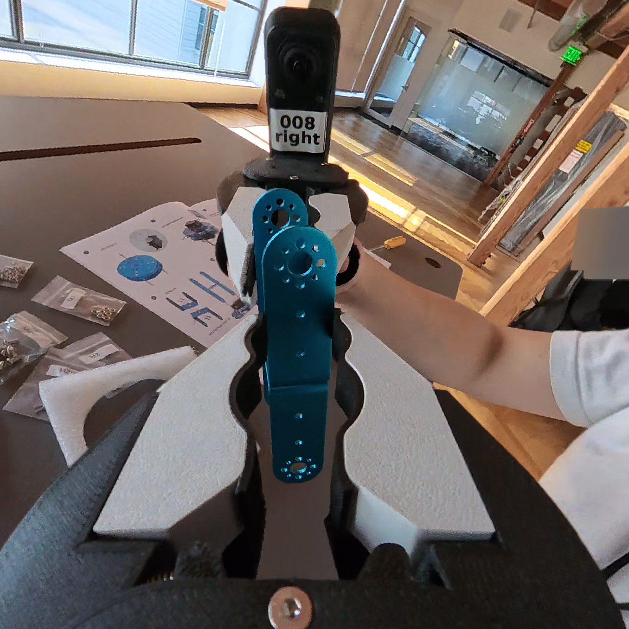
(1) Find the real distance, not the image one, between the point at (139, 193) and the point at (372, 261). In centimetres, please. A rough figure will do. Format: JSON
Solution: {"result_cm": 34}
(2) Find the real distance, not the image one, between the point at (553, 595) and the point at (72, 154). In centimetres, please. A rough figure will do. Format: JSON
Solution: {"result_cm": 66}
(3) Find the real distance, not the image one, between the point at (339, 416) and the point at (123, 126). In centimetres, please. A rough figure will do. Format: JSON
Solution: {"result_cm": 64}
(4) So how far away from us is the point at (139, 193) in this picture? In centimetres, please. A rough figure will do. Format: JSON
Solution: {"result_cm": 53}
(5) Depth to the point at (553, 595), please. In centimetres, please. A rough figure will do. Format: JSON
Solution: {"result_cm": 5}
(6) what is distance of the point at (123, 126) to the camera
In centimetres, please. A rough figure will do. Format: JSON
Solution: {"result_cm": 68}
